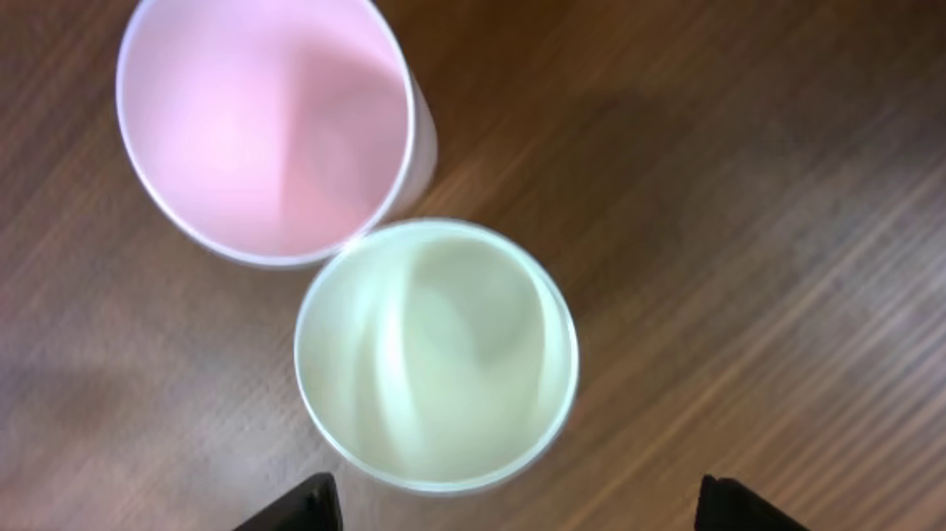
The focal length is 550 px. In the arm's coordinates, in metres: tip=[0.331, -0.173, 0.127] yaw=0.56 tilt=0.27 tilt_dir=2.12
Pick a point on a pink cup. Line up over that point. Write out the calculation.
Pink cup: at (278, 131)
Going straight down, the gripper lands at: (533, 330)
Offset right in the picture ≈ -0.096 m
Offset up in the picture ≈ 0.079 m
Picture right, in the arm's axes = (cos(yaw), sin(yaw)) = (cos(0.56), sin(0.56)) = (0.847, 0.531)
Picture up, in the arm's axes = (-sin(yaw), cos(yaw)) = (-0.531, 0.847)
Move = offset right × picture right + offset up × picture up = -0.096 × (0.847, 0.531) + 0.079 × (-0.531, 0.847) = (-0.123, 0.016) m
Target = tip + move = (0.331, -0.173) + (-0.123, 0.016) = (0.208, -0.157) m
Length of the move = √((-0.123)² + 0.016²) = 0.124 m
Lined up before moving (within 0.02 m)? 0.124 ≥ 0.02, so no
